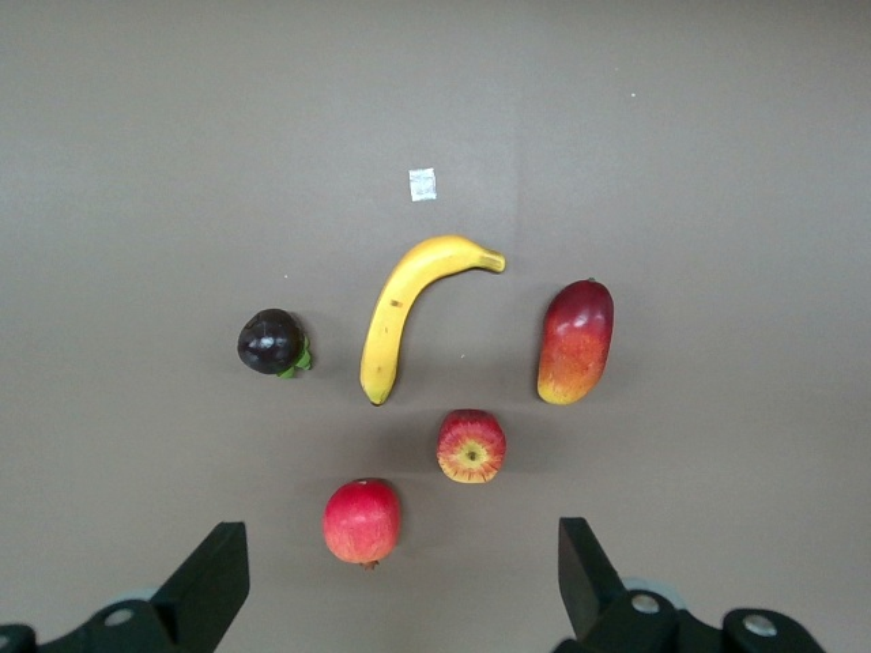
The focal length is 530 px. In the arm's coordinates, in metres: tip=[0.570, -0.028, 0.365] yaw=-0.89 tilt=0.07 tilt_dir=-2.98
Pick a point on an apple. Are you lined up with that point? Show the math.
Apple: pixel (470, 449)
Where the gripper would land: (443, 337)
Error right in the picture ≈ 0.025 m
Error up in the picture ≈ -0.095 m
Picture right, in the arm's axes = (cos(yaw), sin(yaw)) = (cos(-0.89), sin(-0.89)) = (0.629, -0.777)
Picture up, in the arm's axes = (-sin(yaw), cos(yaw)) = (0.777, 0.629)
Move = error right * picture right + error up * picture up = 0.025 * (0.629, -0.777) + (-0.095) * (0.777, 0.629) = (-0.058, -0.079) m
Target = tip + move = (0.570, -0.028) + (-0.058, -0.079) = (0.512, -0.107) m
Distance to move = sqrt((-0.058)^2 + (-0.079)^2) = 0.098 m
Lined up (within 0.02 m)? 0.098 >= 0.02, so no
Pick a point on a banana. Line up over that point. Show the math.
Banana: pixel (440, 257)
Where the gripper would land: (443, 337)
Error right in the picture ≈ 0.001 m
Error up in the picture ≈ 0.080 m
Picture right, in the arm's axes = (cos(yaw), sin(yaw)) = (cos(-0.89), sin(-0.89)) = (0.629, -0.777)
Picture up, in the arm's axes = (-sin(yaw), cos(yaw)) = (0.777, 0.629)
Move = error right * picture right + error up * picture up = 0.001 * (0.629, -0.777) + 0.080 * (0.777, 0.629) = (0.063, 0.050) m
Target = tip + move = (0.570, -0.028) + (0.063, 0.050) = (0.633, 0.022) m
Distance to move = sqrt(0.063^2 + 0.050^2) = 0.080 m
Already lined up (within 0.02 m)? 0.080 >= 0.02, so no
